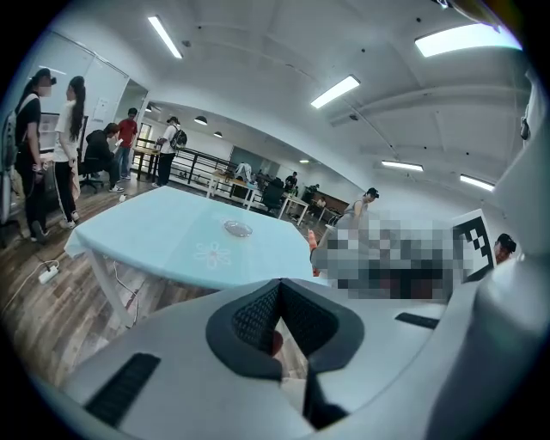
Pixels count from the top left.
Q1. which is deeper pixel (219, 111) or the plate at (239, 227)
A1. pixel (219, 111)

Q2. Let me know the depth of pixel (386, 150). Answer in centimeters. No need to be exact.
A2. approximately 298 cm

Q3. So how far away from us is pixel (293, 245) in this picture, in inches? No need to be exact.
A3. approximately 32 in

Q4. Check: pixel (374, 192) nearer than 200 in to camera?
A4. yep

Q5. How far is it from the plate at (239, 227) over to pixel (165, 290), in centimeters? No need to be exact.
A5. approximately 86 cm

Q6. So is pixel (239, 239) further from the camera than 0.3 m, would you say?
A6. yep

